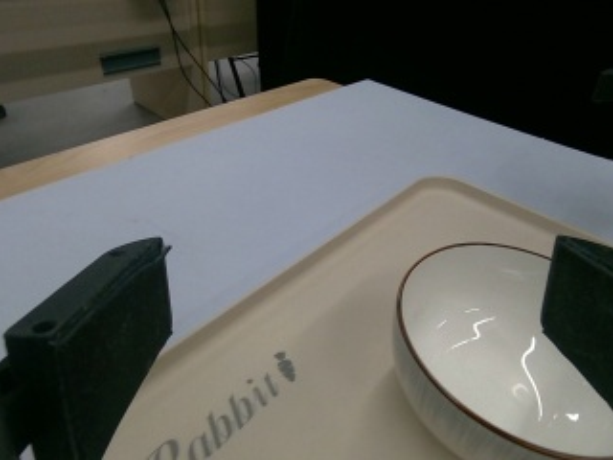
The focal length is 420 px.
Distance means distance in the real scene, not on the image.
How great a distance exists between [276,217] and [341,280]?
3.45 inches

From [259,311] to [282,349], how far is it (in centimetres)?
3.1

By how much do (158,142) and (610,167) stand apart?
0.510m

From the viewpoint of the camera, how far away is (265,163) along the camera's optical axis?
41.6 cm

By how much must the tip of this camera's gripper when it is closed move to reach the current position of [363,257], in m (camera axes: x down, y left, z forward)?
(0.013, -0.031, 0.197)

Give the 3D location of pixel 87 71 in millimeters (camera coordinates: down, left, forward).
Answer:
(-484, 671, 1271)

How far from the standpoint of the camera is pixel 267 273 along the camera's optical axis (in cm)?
29.3

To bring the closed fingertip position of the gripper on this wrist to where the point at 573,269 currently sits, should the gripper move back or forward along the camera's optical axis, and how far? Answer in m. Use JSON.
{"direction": "back", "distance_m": 0.029}

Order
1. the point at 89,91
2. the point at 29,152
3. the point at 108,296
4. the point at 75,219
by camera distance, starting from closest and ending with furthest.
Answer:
the point at 108,296, the point at 75,219, the point at 29,152, the point at 89,91

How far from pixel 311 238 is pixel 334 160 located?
0.441 ft

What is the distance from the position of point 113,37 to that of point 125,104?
74.9 cm

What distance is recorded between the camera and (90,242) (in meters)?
0.306

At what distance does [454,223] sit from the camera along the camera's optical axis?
1.160ft

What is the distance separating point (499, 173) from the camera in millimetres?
434

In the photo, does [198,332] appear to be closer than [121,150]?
Yes

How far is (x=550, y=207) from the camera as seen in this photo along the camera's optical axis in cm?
38.5

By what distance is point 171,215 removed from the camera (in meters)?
0.339

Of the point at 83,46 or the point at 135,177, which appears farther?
the point at 83,46

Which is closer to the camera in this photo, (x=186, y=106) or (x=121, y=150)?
(x=121, y=150)

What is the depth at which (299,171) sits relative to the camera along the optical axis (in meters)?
0.409

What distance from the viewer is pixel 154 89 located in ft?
5.952

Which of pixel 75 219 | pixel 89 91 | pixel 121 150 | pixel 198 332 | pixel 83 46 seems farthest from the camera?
pixel 89 91

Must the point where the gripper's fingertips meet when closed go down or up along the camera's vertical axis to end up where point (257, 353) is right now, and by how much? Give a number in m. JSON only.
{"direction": "down", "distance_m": 0.063}

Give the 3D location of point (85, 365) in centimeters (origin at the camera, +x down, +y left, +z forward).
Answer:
(2.1, 3.4, 6.3)

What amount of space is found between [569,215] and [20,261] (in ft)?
1.475

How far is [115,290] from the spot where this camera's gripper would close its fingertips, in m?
0.060

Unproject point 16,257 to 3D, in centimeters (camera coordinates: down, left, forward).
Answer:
(1.9, 20.1, 28.9)
